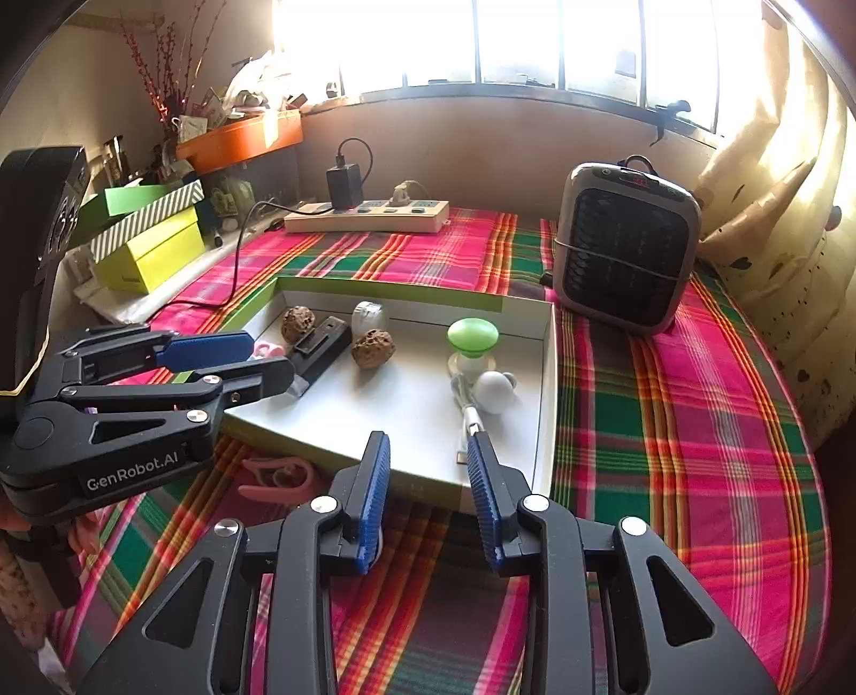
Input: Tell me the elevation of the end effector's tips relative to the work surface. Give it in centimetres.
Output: 4.8 cm.
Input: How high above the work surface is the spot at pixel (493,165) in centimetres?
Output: 6.6 cm.
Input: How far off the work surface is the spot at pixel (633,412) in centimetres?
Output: 0.0 cm.
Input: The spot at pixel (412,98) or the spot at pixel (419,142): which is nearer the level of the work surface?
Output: The spot at pixel (419,142).
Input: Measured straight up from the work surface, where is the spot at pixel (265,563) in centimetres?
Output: 8.7 cm.
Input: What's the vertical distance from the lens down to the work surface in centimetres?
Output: 16.3 cm.
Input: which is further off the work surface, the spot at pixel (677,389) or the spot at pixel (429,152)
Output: The spot at pixel (429,152).
